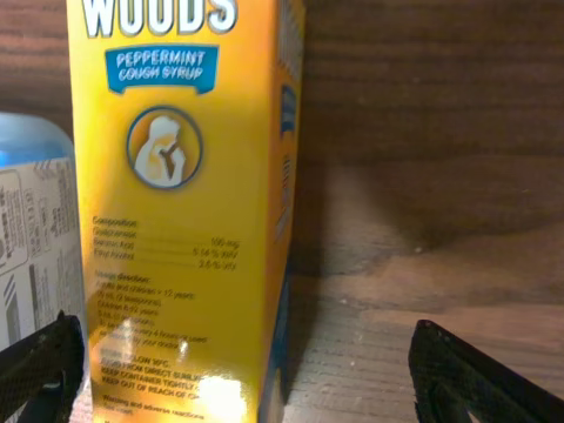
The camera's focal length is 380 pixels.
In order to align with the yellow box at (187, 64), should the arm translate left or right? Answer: Left.
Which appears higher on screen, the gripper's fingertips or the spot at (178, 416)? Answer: The gripper's fingertips.
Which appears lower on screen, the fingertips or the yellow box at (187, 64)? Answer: The fingertips.
